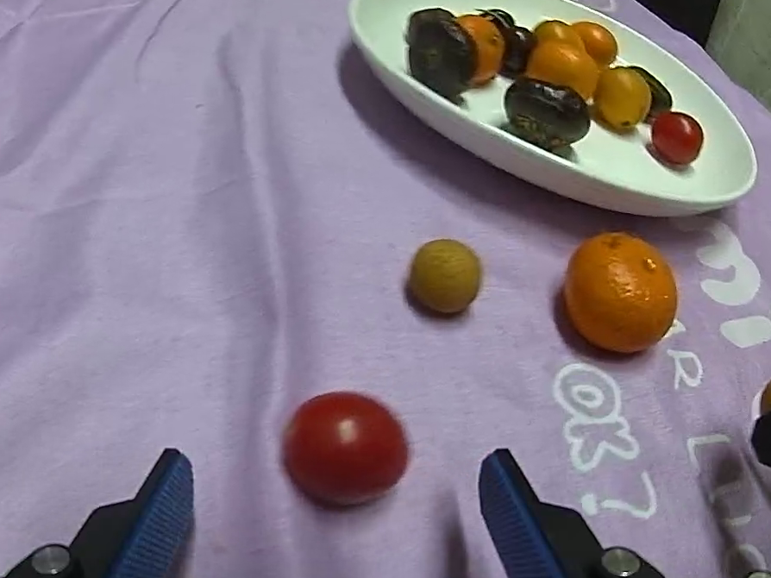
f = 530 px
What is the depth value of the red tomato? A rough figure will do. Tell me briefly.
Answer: The scene depth at the red tomato is 13 cm.
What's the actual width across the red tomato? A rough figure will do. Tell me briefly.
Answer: Measured across, the red tomato comes to 3 cm.
